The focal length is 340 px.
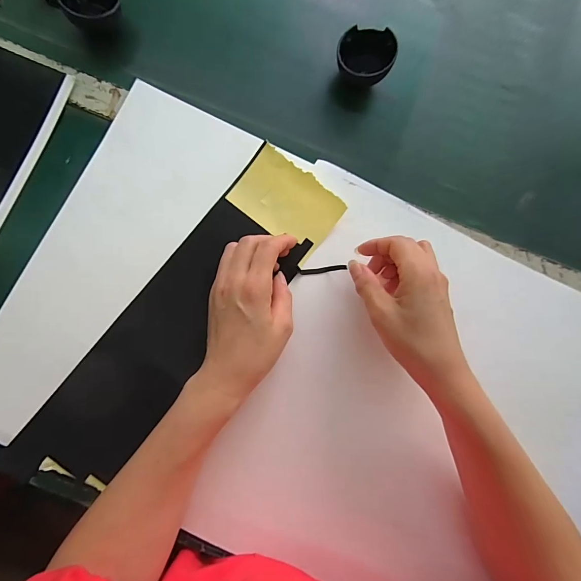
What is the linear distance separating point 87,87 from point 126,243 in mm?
169

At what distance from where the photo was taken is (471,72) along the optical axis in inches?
16.40

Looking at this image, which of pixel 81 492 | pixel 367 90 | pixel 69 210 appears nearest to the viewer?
pixel 81 492

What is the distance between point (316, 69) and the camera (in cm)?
38.9

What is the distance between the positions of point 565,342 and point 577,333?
0.015 metres

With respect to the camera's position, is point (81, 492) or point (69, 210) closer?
point (81, 492)

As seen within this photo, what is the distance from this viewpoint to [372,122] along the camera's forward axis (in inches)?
15.69

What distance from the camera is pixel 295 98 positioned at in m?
0.389

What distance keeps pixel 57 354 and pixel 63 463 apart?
9.7 cm

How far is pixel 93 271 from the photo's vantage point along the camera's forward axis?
34.0cm

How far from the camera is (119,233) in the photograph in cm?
35.0

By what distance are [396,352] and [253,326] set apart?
118 millimetres

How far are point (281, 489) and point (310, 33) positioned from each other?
1.630ft

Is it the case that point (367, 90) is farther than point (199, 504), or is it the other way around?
point (367, 90)

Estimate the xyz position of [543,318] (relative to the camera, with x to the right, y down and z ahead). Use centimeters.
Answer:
(27.3, 3.1, 39.1)

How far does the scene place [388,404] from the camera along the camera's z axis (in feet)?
1.159

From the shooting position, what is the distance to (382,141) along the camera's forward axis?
1.297 feet

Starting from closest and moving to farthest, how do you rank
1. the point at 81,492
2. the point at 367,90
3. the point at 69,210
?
1. the point at 81,492
2. the point at 69,210
3. the point at 367,90

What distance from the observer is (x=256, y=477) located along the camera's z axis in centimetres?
33.8

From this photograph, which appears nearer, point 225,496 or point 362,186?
point 225,496

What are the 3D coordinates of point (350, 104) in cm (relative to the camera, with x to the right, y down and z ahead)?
(6.8, -21.6, 39.8)

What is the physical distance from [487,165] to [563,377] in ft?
0.812

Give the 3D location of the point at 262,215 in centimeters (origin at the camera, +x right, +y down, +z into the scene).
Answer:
(-3.0, -7.7, 34.6)
